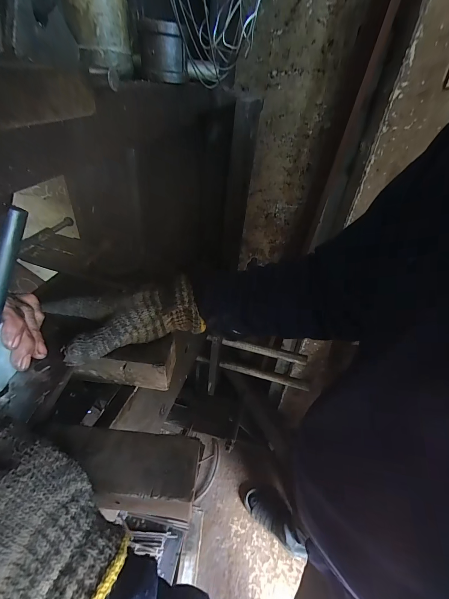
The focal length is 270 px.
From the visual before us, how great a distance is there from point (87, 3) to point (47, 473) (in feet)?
1.399

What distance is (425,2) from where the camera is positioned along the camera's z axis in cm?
40.8

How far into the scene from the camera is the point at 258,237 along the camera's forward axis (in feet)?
2.857

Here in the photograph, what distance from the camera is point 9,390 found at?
254 mm

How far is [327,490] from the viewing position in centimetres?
28.0

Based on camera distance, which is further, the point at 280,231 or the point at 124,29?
the point at 280,231

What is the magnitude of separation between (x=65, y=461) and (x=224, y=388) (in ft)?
2.869

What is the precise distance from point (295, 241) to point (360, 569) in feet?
2.518

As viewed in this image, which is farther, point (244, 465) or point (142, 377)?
point (244, 465)

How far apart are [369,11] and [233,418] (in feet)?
3.795

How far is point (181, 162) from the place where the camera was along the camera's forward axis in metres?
0.535

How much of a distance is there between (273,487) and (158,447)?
1127 mm

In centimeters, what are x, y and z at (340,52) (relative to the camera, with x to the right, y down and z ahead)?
(24.6, -52.6, 58.5)

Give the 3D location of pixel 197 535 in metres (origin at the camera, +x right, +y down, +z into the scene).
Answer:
(-0.095, 0.820, 0.956)

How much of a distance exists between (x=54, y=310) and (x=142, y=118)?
34.3 centimetres

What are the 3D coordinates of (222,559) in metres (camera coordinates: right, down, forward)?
(-0.006, 0.892, 0.942)

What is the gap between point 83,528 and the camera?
0.554ft

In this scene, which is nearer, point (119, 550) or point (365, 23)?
point (119, 550)

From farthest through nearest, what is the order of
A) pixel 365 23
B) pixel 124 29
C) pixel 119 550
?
pixel 365 23
pixel 124 29
pixel 119 550

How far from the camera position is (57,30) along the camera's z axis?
0.243m

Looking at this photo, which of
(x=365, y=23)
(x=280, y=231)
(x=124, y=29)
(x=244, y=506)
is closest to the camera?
(x=124, y=29)

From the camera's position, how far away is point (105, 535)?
0.172 m

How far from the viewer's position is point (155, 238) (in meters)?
0.725
